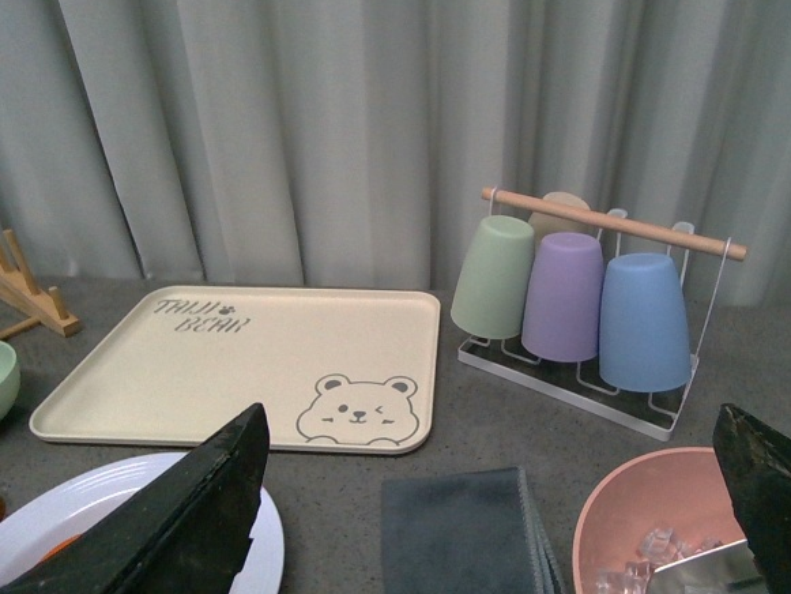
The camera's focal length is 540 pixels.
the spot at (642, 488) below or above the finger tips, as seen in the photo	below
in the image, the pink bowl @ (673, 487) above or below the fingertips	below
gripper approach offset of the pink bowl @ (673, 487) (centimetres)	17.6
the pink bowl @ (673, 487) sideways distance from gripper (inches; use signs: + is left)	-6.0
